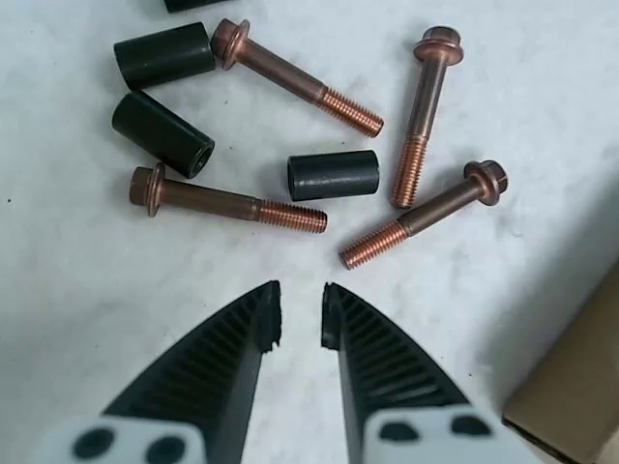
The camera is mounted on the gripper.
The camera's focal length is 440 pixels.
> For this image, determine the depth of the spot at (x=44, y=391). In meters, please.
0.163
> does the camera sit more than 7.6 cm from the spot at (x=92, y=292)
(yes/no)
yes
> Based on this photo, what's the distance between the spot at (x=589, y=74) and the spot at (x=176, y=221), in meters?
0.190
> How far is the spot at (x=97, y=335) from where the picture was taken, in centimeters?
16.6
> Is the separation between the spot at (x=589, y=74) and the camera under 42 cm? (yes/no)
yes
